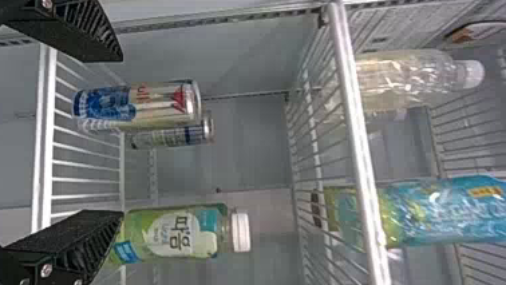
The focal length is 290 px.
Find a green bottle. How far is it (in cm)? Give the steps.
Position in the image: (139, 220)
Edges: (176, 208), (180, 257)
Apparent size = sqrt((180 - 176)^2 + (257 - 208)^2) = 49 px
Real size ≈ 5.1 cm
Depth = focal length * real size / apparent size = 290 * 5.1 / 49 = 30.2 cm
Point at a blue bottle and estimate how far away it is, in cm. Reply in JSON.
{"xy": [430, 209], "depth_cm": 27.6}
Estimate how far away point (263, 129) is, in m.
0.600
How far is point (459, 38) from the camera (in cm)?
39.2
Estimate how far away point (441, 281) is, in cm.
53.8
